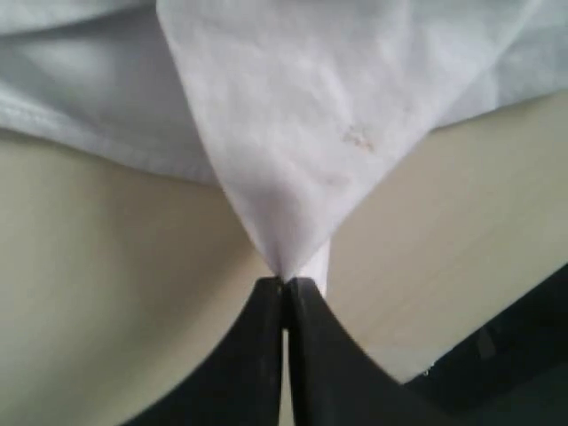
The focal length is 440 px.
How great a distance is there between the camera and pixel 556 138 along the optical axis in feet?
0.57

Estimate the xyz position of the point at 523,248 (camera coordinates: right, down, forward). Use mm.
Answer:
(105, 24, 192)

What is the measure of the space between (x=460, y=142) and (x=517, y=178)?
32 millimetres

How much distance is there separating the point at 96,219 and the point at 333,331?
10.1 centimetres

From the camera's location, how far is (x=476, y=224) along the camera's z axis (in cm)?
18.4

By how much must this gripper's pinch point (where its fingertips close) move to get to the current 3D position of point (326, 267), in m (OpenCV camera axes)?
(0.016, -0.001, 0.059)

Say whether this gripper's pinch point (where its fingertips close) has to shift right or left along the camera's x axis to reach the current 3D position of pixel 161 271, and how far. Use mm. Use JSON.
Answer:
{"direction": "left", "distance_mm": 46}

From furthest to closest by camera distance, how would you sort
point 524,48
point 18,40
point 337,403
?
point 524,48, point 18,40, point 337,403

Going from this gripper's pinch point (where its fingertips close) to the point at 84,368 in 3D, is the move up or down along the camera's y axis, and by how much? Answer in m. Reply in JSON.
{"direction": "down", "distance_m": 0.037}

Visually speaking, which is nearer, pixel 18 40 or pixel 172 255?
pixel 18 40

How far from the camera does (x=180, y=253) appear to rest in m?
0.16

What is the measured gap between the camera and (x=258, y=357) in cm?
7.8

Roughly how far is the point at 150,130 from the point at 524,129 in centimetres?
14.0

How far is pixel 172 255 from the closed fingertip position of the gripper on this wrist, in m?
0.06

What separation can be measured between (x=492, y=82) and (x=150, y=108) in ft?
0.40

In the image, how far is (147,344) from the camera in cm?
17.3

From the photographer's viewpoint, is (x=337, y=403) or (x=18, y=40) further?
(x=18, y=40)

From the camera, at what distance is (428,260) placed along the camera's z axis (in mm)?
186

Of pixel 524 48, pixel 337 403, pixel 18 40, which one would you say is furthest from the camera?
pixel 524 48

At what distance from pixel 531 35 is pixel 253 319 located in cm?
14.2

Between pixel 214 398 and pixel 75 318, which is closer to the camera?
pixel 214 398

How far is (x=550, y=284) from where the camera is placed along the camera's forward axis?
0.20 metres

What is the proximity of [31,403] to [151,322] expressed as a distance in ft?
0.20

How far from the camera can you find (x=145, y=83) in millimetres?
137

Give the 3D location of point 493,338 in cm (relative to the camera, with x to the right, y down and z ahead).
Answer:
(9.9, 6.8, 20.6)

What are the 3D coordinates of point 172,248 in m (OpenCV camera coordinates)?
(-0.040, 0.020, 0.161)

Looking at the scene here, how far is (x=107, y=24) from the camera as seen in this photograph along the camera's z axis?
130 millimetres
